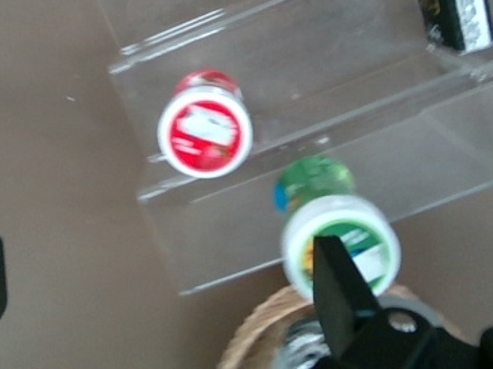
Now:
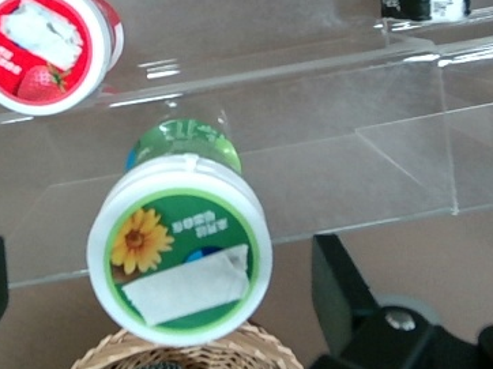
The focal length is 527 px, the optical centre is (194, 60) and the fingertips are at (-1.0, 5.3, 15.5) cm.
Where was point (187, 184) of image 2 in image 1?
[336, 217]
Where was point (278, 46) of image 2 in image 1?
[355, 76]
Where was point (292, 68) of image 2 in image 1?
[375, 105]
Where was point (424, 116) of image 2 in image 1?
[475, 119]
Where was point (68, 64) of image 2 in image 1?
[229, 141]
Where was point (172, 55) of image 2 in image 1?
[278, 98]
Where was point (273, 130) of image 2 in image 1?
[369, 148]
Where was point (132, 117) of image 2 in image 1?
[271, 160]
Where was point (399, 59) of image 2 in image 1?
[449, 83]
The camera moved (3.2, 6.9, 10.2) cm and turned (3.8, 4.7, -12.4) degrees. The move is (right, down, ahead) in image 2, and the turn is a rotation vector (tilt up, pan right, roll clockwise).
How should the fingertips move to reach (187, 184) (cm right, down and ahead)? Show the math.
Same point in image 1: (336, 217)
Lens distortion: small
Without the rotation = (336, 217) rotated by (-3.8, -4.7, 12.4) degrees = (253, 275)
Parallax in y = 275 − 184 = 91 px
Pixels from centre = 275 − 60 = 215 px
Depth = (focal length × move down − pixels from centre × move ahead) ÷ parallax = (527 × 6.9 − 215 × 10.2) ÷ 91 = (3636.3 − 2193) ÷ 91 = 1443.3 ÷ 91 = 15.9 cm
Right of the camera = (x − centre x) × depth ÷ focal length = (187 − 194) × 15.9 ÷ 527 = -0.2 cm
Down from the camera = (y − centre y) × depth ÷ focal length = (184 − 60) × 15.9 ÷ 527 = 3.7 cm
From the fingertips = (right, down, depth) − fingertips = (-0.2, 3.7, 15.9) − (-1.0, 5.3, 15.5) = (0.8, -1.6, 0.4) cm
Would closing now pinch that exact spot? maybe
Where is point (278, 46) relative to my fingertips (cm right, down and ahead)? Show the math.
Same point in image 1: (355, 76)
Lens distortion: small
Without the rotation = (355, 76) rotated by (-3.8, -4.7, 12.4) degrees = (299, 139)
Parallax in y = 139 − 46 = 93 px
Pixels from centre = 139 − 60 = 79 px
Depth = (focal length × move down − pixels from centre × move ahead) ÷ parallax = (527 × 6.9 − 79 × 10.2) ÷ 93 = (3636.3 − 805.8) ÷ 93 = 2830.5 ÷ 93 = 30.4 cm
Right of the camera = (x − centre x) × depth ÷ focal length = (278 − 194) × 30.4 ÷ 527 = 4.8 cm
Down from the camera = (y − centre y) × depth ÷ focal length = (46 − 60) × 30.4 ÷ 527 = -0.8 cm
From the fingertips = (right, down, depth) − fingertips = (4.8, -0.8, 30.4) − (-1.0, 5.3, 15.5) = (5.8, -6.1, 14.9) cm
Would closing now pinch that exact spot? no
